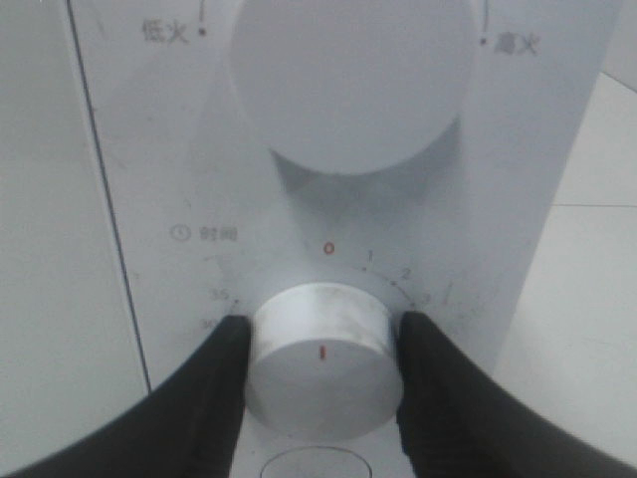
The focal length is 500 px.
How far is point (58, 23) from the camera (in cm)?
8.5
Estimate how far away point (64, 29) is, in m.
0.085
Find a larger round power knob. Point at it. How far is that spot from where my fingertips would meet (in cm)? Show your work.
Where the fingertips would meet: pixel (319, 349), depth ≈ 12.0 cm
Larger round power knob: pixel (348, 81), depth ≈ 7.4 cm
Forward = object depth - fingertip depth = 7.4 - 12.0 = -4.6 cm
Right of the fingertips ≈ 0.4 cm
Down from the fingertips ≈ -5.2 cm
Straight-line distance = √(forward² + right² + down²) = √((-4.6)² + 0.4² + (-5.2)²) = 7.0 cm
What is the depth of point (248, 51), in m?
0.072
